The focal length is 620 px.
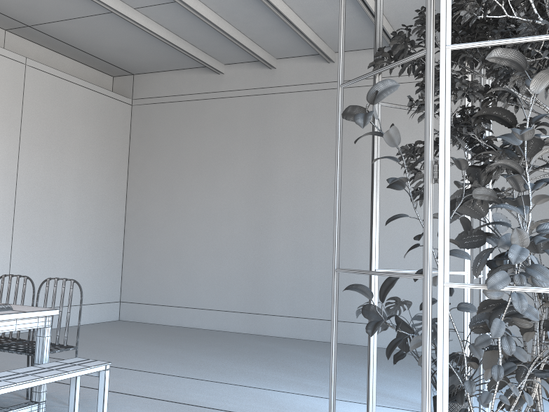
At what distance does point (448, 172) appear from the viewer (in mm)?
2944

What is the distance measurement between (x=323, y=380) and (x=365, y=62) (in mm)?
4965

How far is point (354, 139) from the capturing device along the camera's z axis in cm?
925

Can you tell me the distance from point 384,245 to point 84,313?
4.80 m

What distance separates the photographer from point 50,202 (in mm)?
9064

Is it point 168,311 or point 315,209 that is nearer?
point 315,209

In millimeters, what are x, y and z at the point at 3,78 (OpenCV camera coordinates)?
(-3678, -1724, 8232)

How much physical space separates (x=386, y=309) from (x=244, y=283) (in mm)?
5383

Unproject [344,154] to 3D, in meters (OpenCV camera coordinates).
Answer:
(1.04, -0.77, 9.29)

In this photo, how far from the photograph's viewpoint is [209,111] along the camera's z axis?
10.3m

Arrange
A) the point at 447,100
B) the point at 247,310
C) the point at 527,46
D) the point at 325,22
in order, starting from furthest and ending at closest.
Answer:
1. the point at 247,310
2. the point at 325,22
3. the point at 527,46
4. the point at 447,100

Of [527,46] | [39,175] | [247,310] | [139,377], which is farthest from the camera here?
[247,310]

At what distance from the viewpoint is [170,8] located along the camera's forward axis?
7.89 meters

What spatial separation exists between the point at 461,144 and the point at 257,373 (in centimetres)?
389

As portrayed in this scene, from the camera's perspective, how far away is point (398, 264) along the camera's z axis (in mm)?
8841

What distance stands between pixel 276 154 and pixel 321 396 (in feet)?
15.8

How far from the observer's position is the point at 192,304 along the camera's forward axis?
10.1 metres

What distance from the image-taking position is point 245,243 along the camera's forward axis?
9.80 metres

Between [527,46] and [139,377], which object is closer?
[527,46]

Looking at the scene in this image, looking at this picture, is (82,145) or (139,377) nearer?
(139,377)

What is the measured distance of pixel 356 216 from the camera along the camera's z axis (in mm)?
9133

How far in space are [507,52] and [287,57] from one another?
7.25m

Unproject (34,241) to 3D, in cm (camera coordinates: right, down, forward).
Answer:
(-345, 50, 878)
